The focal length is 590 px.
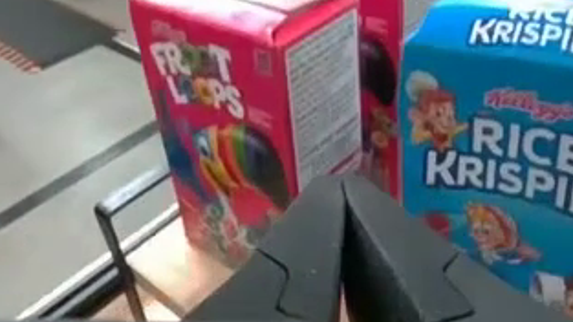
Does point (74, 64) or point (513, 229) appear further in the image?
point (74, 64)

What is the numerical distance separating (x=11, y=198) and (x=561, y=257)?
6.263 feet

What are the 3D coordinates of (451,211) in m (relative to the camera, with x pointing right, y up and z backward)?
(0.052, -0.016, -0.190)

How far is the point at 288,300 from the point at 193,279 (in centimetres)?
21.0

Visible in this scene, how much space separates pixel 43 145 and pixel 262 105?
205.4cm

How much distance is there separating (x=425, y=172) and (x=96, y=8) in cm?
306.3

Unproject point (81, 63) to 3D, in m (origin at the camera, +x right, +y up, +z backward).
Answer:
(-0.876, 0.419, -2.506)

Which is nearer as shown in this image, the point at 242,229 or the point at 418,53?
the point at 418,53

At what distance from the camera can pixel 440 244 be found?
0.254ft

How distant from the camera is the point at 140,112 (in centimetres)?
215.9

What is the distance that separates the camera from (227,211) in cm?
23.9

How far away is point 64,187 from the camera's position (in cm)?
186.6

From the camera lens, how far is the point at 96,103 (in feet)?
7.338

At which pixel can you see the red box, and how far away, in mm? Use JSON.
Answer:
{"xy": [251, 107], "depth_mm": 190}

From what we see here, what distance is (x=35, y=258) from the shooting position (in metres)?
1.634

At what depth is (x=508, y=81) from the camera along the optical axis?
156 millimetres

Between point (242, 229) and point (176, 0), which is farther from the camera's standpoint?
point (242, 229)

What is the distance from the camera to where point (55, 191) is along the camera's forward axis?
1853 mm
